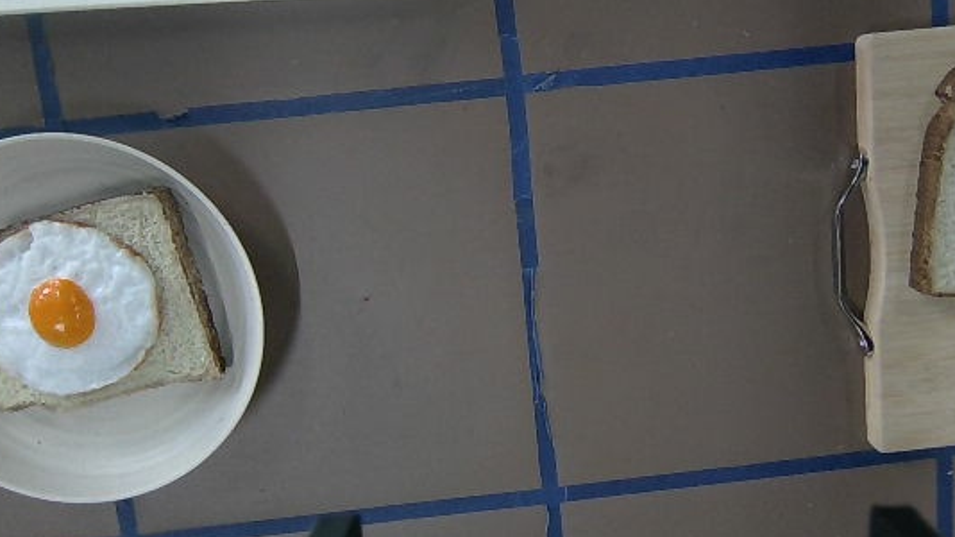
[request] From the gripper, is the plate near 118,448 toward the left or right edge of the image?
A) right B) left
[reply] B
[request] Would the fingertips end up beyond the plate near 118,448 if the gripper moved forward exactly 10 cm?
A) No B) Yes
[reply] A
